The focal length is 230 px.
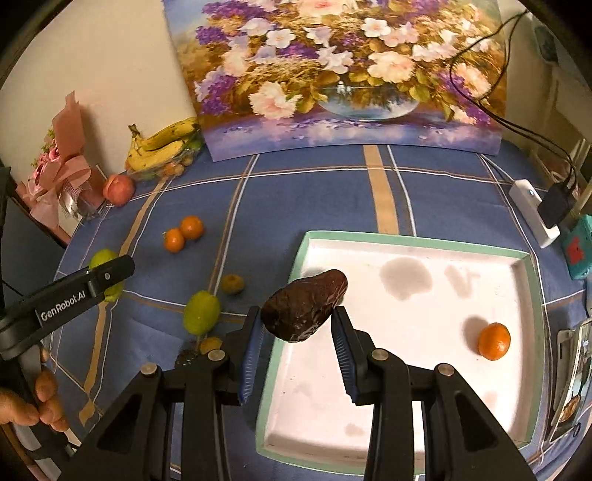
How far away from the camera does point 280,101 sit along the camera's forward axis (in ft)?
1.027

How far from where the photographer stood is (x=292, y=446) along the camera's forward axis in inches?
6.14

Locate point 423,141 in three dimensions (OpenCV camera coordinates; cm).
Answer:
(22.5, -19.7, 31.7)

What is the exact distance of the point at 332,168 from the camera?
32.7cm

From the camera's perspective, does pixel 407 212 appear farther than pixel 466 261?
Yes

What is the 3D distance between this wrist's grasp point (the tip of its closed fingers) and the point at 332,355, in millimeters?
97

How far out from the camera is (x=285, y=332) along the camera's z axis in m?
0.108

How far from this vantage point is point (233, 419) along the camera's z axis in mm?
179

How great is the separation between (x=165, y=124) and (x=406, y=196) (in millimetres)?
542

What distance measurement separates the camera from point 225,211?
12.70 inches

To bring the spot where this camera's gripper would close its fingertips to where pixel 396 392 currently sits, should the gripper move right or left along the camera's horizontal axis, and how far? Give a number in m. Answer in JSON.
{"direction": "right", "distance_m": 0.029}

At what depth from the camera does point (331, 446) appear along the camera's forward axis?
0.151m

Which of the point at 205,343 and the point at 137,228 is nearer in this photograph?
the point at 205,343

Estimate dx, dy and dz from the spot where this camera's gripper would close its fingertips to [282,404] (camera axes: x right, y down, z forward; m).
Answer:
(-0.013, 0.106, 0.052)

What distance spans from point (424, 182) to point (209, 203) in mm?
332

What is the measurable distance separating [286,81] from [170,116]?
308mm

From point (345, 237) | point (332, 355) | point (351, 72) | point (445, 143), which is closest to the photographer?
point (332, 355)

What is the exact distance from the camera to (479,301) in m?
0.185

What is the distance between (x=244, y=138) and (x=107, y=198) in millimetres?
404

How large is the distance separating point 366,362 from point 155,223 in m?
0.404

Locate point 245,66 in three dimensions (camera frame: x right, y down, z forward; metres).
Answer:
(-0.081, -0.303, 0.268)

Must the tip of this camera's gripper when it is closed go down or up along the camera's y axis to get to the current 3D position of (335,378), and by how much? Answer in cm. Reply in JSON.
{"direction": "down", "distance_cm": 7.9}

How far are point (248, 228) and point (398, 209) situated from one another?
19.7cm

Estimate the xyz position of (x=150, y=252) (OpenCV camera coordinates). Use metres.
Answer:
(-0.238, -0.002, 0.318)

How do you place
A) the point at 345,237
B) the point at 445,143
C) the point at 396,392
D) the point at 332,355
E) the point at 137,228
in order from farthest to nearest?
the point at 137,228, the point at 445,143, the point at 345,237, the point at 332,355, the point at 396,392

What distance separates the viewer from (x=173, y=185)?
0.405m

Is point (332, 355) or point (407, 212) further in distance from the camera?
point (407, 212)
